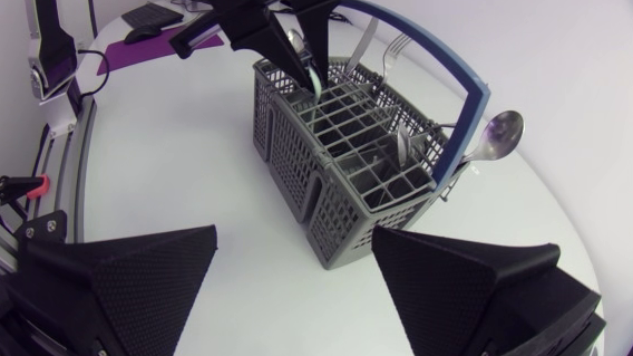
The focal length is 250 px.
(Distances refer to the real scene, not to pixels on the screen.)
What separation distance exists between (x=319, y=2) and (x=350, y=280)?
0.250 m

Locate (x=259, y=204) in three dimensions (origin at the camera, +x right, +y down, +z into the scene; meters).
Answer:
(-0.066, 0.031, 0.288)

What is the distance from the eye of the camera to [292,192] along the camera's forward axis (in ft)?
0.890

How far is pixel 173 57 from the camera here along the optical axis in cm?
48.8

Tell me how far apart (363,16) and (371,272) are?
94.6cm

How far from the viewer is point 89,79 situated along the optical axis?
1.263ft

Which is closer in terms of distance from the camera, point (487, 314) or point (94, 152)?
point (487, 314)

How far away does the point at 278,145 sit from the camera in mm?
267

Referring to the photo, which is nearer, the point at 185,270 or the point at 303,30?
the point at 185,270

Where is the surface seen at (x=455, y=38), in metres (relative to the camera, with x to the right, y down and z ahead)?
(0.421, -0.403, 0.586)

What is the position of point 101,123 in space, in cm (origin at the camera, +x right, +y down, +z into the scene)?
(-36.9, -9.1, 31.4)

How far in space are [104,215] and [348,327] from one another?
30.4 centimetres

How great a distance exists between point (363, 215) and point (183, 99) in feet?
1.252

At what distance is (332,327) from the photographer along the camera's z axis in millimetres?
214

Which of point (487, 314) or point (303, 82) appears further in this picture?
point (303, 82)

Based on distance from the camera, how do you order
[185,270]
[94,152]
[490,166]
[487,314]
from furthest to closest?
1. [490,166]
2. [94,152]
3. [185,270]
4. [487,314]

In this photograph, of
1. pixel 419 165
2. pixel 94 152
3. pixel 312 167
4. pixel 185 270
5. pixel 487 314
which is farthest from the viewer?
pixel 94 152

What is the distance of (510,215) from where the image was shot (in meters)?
0.363

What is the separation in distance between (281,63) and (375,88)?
0.172 meters

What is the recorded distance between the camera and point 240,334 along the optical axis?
0.193 meters

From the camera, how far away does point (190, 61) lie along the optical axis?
1.584 ft

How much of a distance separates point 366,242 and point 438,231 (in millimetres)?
154

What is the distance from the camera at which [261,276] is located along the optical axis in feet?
0.770
